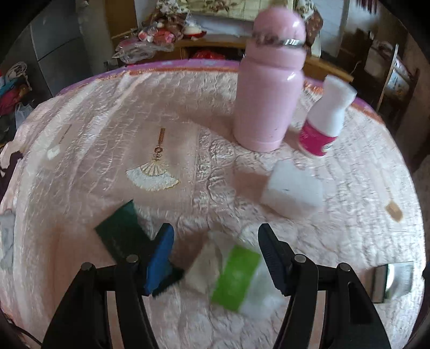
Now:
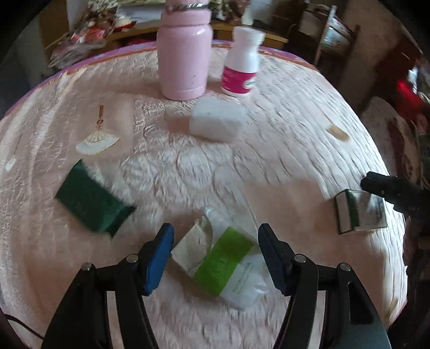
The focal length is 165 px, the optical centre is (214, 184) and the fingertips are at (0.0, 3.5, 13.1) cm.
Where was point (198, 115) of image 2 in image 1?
[275, 188]
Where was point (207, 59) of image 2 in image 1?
[291, 111]
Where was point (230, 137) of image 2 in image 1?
[299, 217]
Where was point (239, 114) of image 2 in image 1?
[316, 196]
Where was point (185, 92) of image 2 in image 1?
[261, 144]
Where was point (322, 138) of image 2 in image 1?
[379, 219]
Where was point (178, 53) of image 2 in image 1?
[262, 97]
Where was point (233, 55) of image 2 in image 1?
[318, 110]
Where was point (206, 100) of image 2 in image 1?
[285, 169]
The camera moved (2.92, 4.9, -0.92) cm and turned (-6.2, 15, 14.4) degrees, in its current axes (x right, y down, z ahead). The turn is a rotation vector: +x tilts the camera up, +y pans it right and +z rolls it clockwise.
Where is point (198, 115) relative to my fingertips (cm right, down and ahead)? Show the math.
Match in image 1: (275, 188)
Lens distortion: too large to triangulate
Depth ≈ 15.5 cm
Right of the camera ≈ -1.6 cm
Down from the camera ≈ -6.9 cm
Offset = (right, down, depth) − fingertips = (-1.6, -6.9, 15.5) − (0.0, 3.5, 13.1) = (-1.6, -10.4, 2.4) cm
Would closing now pinch that exact spot? no
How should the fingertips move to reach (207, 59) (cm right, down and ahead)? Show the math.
Match in image 1: (291, 111)
Lens distortion: too large to triangulate
Depth ≈ 16.7 cm
Right of the camera ≈ -0.9 cm
Down from the camera ≈ -16.0 cm
Offset = (right, down, depth) − fingertips = (-0.9, -16.0, 16.7) − (0.0, 3.5, 13.1) = (-0.9, -19.5, 3.6) cm
Would closing now pinch that exact spot? no
